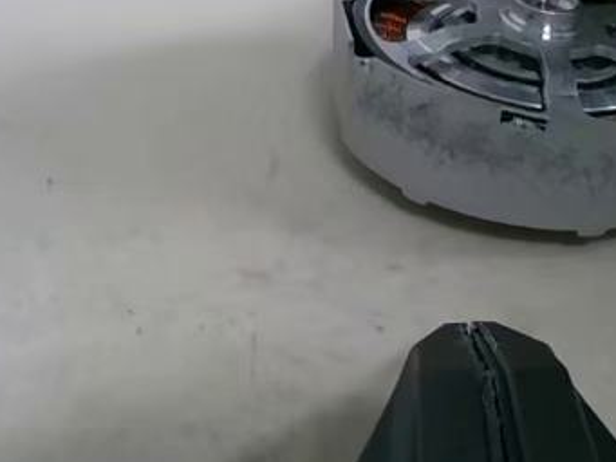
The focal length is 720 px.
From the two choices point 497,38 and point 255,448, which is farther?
point 497,38

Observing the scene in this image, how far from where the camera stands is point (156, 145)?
16.3 cm

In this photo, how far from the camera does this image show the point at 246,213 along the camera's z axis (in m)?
0.143

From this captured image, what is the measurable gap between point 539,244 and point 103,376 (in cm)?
8.1

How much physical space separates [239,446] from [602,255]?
78mm

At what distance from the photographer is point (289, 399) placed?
0.106m

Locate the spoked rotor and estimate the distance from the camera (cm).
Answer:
[541, 15], 15.2 cm

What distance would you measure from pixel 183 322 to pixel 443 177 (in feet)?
0.176

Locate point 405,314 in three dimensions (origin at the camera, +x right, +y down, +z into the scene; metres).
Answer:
(0.016, 0.014, 0.120)

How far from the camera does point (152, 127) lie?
0.555 feet

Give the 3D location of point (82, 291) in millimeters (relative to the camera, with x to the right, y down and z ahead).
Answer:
(-38, 11, 127)

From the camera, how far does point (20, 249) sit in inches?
5.36

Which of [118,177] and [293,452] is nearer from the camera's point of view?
[293,452]

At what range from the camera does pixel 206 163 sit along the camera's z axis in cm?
15.7

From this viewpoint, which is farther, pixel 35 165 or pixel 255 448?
pixel 35 165

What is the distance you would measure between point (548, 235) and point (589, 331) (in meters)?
0.027

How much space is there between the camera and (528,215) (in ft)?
0.427

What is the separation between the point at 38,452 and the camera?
0.102 m
